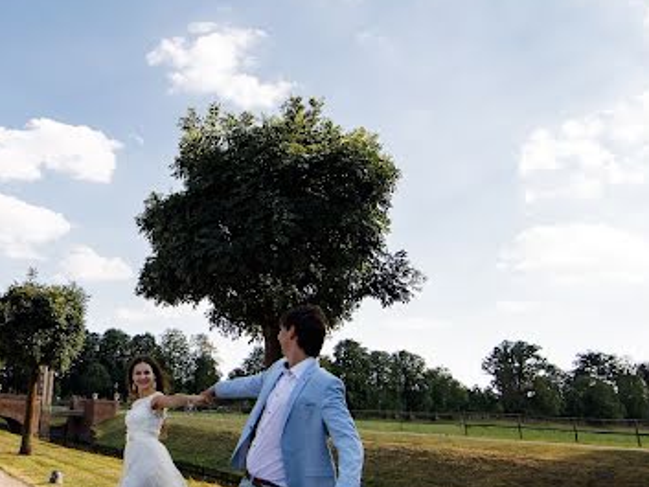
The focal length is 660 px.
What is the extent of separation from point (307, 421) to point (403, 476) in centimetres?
2172

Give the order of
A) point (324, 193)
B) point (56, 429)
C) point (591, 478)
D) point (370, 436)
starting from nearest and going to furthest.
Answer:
point (324, 193)
point (591, 478)
point (370, 436)
point (56, 429)

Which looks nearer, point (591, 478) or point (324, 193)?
point (324, 193)

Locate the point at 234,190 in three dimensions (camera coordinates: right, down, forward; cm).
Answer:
(-170, -95, 1184)

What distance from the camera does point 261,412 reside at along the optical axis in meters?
4.82

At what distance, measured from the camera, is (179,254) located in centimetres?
1215

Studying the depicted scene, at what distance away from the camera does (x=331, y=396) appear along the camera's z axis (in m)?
4.55

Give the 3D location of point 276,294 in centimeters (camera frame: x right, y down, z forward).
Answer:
(-96, 90, 1184)

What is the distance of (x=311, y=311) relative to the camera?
189 inches

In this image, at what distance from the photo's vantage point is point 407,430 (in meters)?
41.8

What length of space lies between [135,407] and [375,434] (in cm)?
2911

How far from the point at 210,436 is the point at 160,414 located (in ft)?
109

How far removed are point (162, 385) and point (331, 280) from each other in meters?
6.37

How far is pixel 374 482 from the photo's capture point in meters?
24.8

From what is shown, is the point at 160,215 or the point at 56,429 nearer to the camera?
the point at 160,215

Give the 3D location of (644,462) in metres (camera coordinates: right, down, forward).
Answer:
(8.83, 6.39, 23.28)

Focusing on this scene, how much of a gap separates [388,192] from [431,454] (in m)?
16.1

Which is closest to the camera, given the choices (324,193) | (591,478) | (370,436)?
(324,193)

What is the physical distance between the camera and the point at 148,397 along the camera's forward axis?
5.89 meters

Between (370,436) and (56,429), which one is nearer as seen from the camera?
(370,436)

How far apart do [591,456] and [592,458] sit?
41 centimetres

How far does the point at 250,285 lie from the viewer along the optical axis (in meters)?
11.8

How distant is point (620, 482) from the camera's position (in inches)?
844
